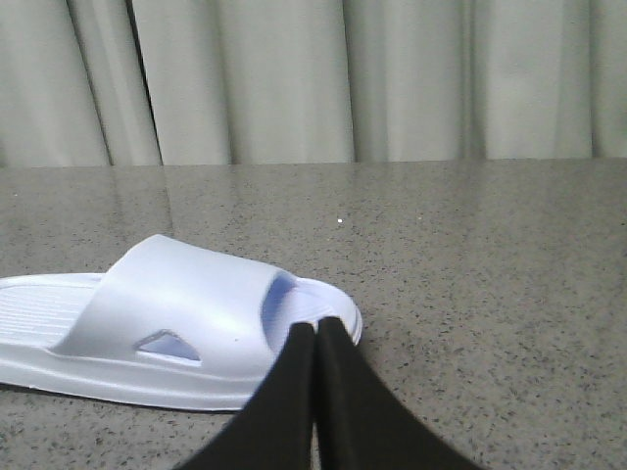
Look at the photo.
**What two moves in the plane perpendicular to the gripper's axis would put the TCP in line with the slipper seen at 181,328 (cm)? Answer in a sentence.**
It's 6.2 centimetres to the left and 5.2 centimetres down.

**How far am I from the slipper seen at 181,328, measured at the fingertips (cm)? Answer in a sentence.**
I estimate 12.3 centimetres.

